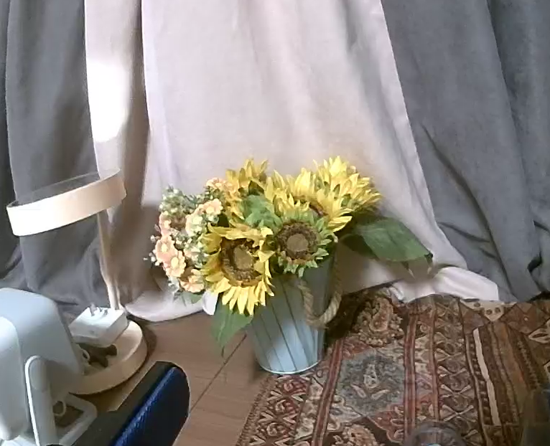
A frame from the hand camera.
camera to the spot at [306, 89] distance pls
Depth: 59.1 cm.
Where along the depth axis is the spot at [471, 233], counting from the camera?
Somewhere near 63.5 cm.
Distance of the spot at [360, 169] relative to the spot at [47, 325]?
45.0 cm
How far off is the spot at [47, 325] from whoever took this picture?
It's about 46.3 cm away.
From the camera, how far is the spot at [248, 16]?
Depth: 57.0 cm.
